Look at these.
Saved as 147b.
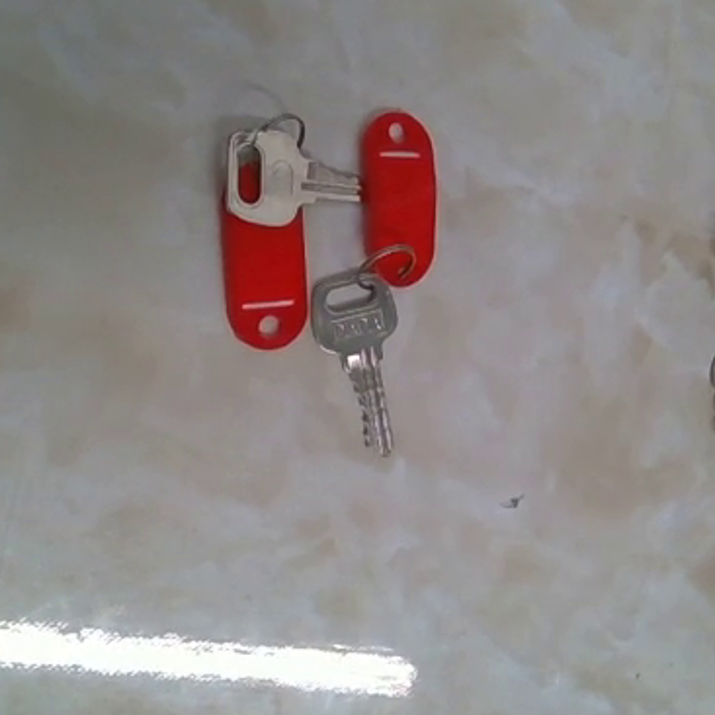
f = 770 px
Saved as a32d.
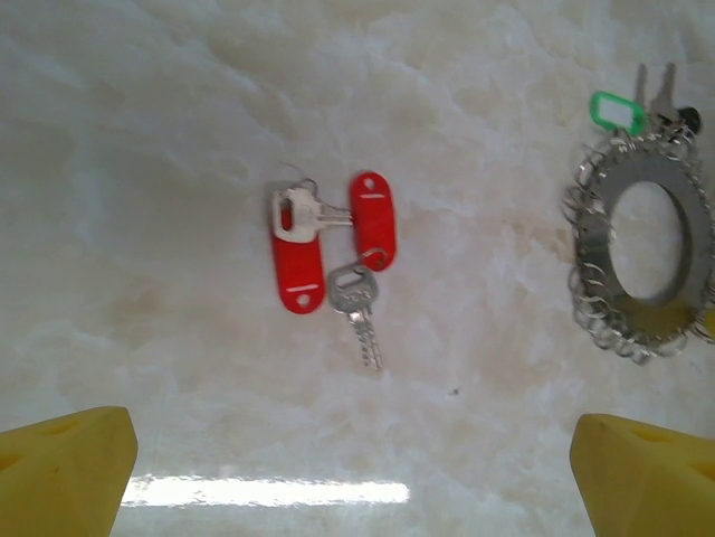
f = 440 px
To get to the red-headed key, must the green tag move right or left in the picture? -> left
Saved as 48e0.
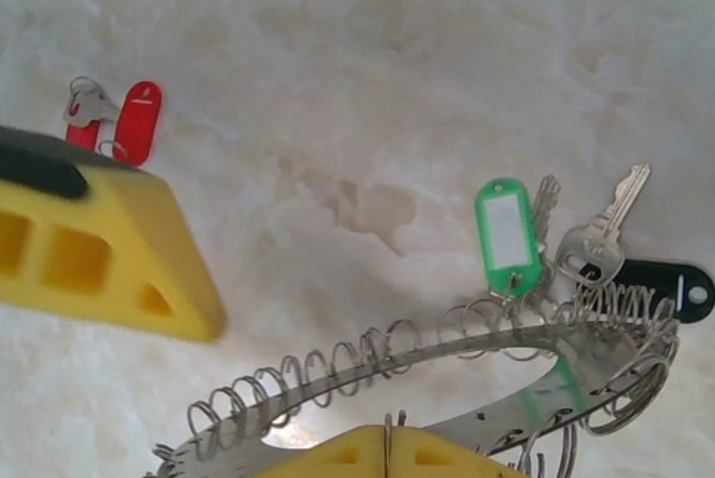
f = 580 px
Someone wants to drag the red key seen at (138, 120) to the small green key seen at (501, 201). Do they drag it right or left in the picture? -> right
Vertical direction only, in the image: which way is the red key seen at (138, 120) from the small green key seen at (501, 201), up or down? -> up
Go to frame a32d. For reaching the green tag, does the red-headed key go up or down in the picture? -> up
